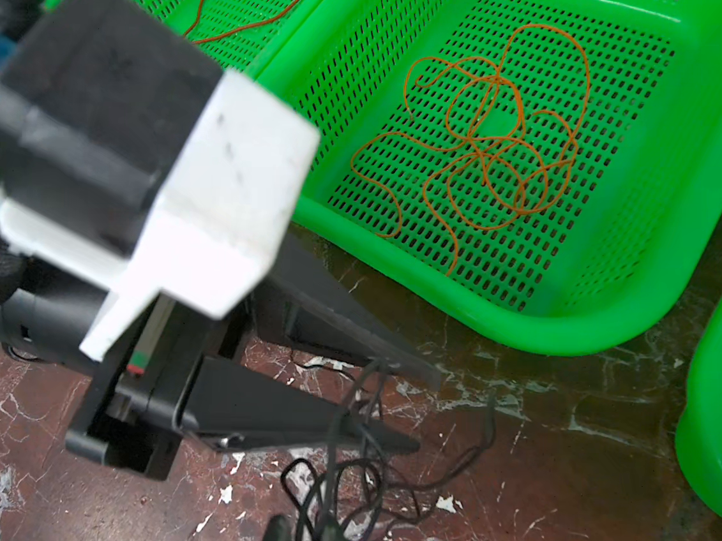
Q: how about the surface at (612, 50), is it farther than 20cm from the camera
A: yes
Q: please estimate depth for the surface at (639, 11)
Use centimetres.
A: Close to 41.1cm.
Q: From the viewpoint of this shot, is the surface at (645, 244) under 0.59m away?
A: yes
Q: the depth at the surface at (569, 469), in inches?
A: Roughly 10.9in from the viewpoint.
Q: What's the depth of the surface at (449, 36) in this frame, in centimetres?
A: 42.6cm from the camera.
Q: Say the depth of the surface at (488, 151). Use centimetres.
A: Looks like 36.9cm.
